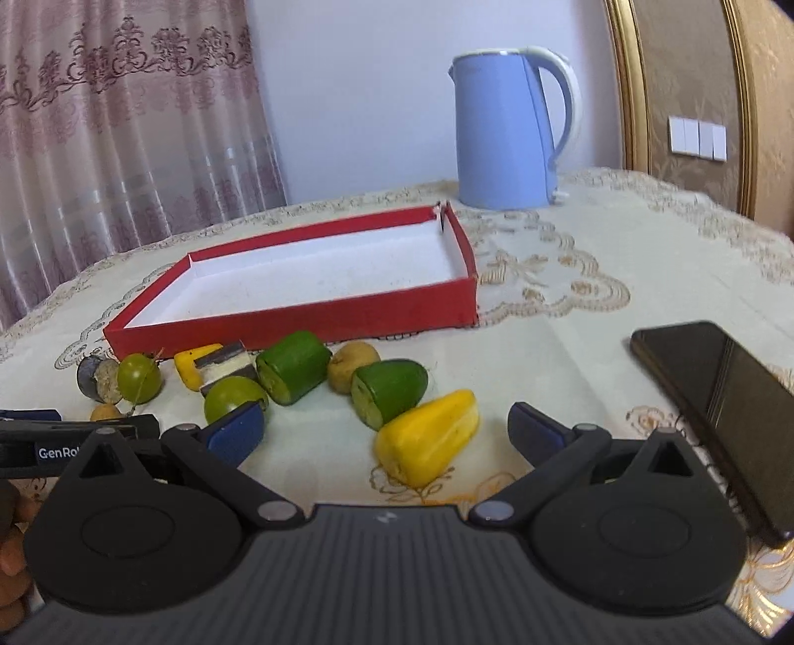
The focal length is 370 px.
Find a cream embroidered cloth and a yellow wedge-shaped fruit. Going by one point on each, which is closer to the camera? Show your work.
Cream embroidered cloth: pixel (635, 251), depth ≈ 31.1 cm
Yellow wedge-shaped fruit: pixel (417, 444), depth ≈ 13.4 cm
Compare the depths: 13.4 < 31.1
Closer: yellow wedge-shaped fruit
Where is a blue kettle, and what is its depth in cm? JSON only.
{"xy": [508, 155], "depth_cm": 44.8}
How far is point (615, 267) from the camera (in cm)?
28.8
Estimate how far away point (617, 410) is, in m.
0.151
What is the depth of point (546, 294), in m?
0.266
